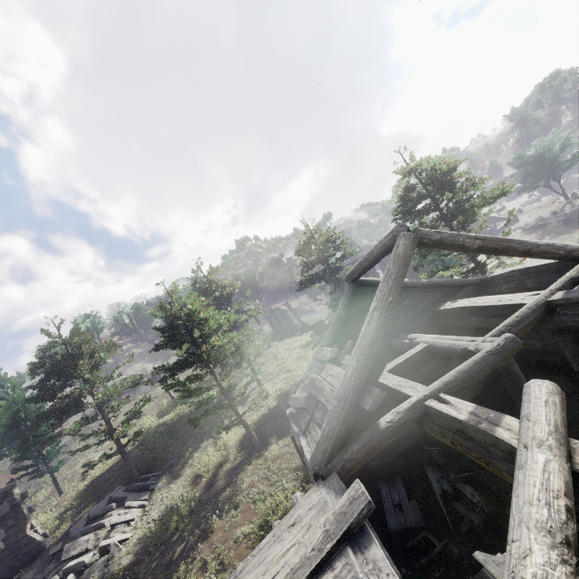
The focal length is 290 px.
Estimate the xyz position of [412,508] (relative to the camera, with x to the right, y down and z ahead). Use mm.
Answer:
(3431, 6139, 8102)

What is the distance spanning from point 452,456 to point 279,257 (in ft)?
234

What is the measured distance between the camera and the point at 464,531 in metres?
7.20

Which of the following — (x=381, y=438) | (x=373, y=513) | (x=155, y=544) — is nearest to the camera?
(x=381, y=438)

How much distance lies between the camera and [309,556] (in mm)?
3721

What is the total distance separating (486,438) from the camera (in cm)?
418

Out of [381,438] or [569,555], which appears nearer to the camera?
[569,555]

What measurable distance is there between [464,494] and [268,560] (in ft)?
22.1

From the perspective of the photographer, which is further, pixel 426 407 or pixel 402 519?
pixel 402 519

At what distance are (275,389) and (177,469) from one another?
8250 millimetres

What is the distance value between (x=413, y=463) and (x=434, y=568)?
3.21 m

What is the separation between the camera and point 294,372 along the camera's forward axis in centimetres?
2484

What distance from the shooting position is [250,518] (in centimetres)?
1080

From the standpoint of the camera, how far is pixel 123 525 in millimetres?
14188

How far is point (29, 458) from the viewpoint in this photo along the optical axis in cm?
2067

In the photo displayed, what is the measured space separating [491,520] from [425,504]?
1.85 meters

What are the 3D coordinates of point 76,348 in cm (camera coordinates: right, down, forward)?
(-1332, 370, 1809)

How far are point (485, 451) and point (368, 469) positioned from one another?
7085 mm

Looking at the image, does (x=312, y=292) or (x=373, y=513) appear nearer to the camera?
(x=373, y=513)

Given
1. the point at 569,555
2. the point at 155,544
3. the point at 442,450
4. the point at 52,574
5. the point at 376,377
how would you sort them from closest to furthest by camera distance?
the point at 569,555
the point at 376,377
the point at 442,450
the point at 155,544
the point at 52,574

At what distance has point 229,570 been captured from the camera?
9.12 m

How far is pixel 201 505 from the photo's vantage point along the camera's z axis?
12.7m

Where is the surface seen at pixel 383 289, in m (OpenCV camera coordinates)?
(1.96, 0.01, 6.06)
